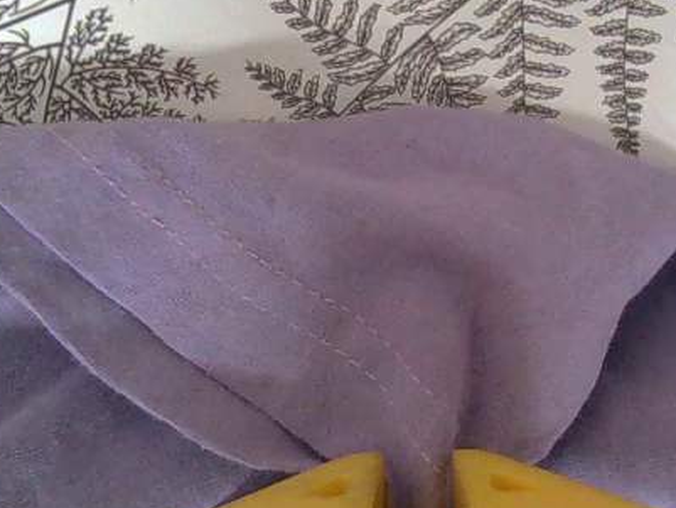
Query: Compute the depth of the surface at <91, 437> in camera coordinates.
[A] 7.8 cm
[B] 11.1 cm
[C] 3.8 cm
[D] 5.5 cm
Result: B
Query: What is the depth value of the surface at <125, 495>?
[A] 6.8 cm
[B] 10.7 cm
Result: B
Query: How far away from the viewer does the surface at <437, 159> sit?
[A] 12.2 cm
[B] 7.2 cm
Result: A
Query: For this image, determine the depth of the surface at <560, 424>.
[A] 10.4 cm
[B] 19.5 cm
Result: A
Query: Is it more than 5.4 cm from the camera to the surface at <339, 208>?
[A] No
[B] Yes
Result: B
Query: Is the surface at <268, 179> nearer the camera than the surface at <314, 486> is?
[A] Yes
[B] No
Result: B
